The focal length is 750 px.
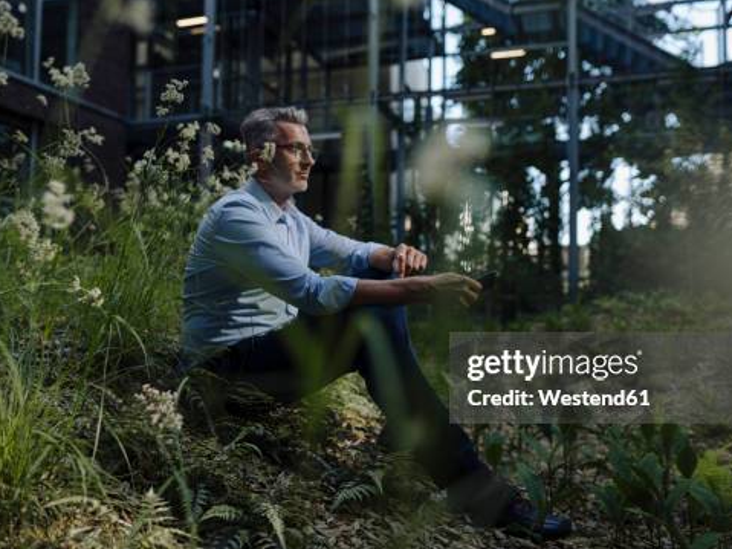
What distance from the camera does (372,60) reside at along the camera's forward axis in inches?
416

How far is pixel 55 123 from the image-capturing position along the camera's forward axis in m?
2.49

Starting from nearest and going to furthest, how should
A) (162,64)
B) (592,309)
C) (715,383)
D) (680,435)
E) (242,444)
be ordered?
(242,444), (680,435), (715,383), (592,309), (162,64)

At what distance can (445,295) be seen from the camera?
6.82 ft

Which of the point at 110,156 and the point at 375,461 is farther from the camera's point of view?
the point at 110,156

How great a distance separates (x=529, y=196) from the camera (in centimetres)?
977

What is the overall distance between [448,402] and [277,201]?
4.22ft

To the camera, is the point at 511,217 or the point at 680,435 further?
the point at 511,217

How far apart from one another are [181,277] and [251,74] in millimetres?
10561

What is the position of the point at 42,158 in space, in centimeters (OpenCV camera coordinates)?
(-105, -38, 244)

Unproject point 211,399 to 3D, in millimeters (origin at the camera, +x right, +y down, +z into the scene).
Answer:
(-467, 379, 2275)

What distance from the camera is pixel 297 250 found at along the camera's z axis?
2648 millimetres

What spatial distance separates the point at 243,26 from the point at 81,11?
8.53 feet

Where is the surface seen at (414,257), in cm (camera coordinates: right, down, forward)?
(16, -6, 246)

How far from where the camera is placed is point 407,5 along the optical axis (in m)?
10.9

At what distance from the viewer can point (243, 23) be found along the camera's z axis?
1276 centimetres

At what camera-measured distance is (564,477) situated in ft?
8.94

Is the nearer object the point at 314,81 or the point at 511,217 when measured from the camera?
the point at 511,217

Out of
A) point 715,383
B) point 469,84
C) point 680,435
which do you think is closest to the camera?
point 680,435

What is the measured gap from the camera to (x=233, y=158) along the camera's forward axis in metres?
4.30

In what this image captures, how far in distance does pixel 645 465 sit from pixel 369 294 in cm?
95

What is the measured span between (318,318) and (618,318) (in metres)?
5.74

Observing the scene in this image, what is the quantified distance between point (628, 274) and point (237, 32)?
762cm
